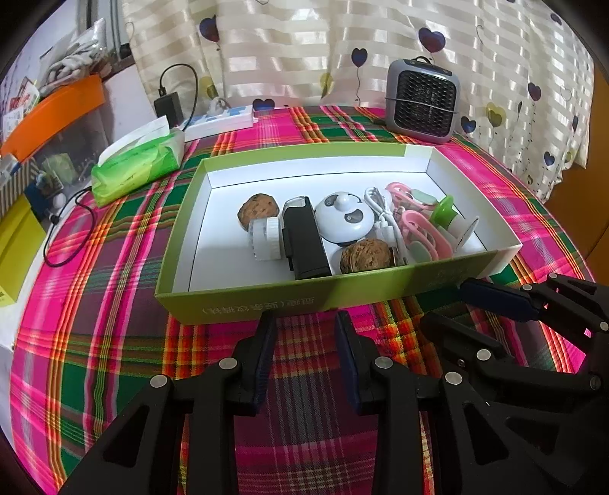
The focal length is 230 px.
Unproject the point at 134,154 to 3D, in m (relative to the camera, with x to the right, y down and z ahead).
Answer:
(-0.223, -0.137, 0.224)

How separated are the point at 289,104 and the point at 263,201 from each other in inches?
15.22

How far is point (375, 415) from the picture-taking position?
0.094 meters

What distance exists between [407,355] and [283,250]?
0.098 metres

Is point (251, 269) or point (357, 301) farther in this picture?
point (251, 269)

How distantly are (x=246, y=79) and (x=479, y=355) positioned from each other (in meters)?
0.513

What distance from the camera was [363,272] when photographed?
0.355ft

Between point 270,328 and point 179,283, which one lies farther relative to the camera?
point 179,283

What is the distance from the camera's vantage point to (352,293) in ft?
0.396

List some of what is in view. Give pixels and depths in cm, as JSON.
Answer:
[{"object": "white panda-faced gadget", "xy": [345, 219], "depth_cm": 15.2}, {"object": "white round cap", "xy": [265, 238], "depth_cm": 13.7}, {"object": "brown walnut", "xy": [366, 255], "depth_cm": 12.3}, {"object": "grey heater", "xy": [421, 101], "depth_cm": 26.1}, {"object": "plaid tablecloth", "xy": [114, 267], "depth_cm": 15.8}, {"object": "green tissue pack", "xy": [137, 168], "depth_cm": 22.1}]

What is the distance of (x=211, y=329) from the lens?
4.95 inches

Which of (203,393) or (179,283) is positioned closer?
(203,393)

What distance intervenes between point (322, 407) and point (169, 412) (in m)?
0.073

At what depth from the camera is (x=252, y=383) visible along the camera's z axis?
0.234 feet

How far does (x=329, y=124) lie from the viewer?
0.331 meters

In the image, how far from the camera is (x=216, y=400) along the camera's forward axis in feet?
0.191

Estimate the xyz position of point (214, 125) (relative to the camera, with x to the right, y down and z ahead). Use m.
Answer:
(-0.150, -0.223, 0.325)

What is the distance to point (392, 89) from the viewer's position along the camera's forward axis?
265mm
